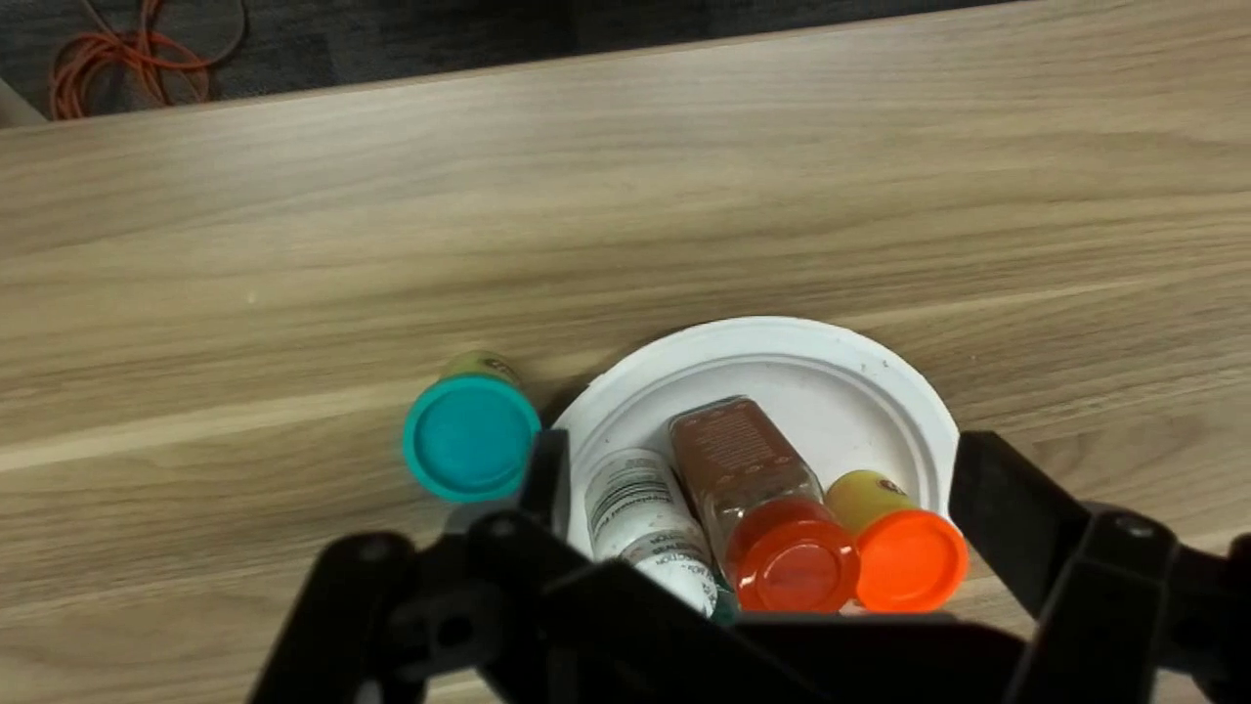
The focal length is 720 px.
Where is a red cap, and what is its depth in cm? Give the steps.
Pixel: (793, 558)
Edges: (727, 555), (856, 555)
Size in the image = 856 − 727 = 129 px
Real size ≈ 4.2 cm
Depth = focal length × real size / size in the image = 720 × 4.2 / 129 = 23.4 cm
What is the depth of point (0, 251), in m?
0.273
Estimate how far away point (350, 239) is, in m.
0.289
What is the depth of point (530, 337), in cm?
31.2
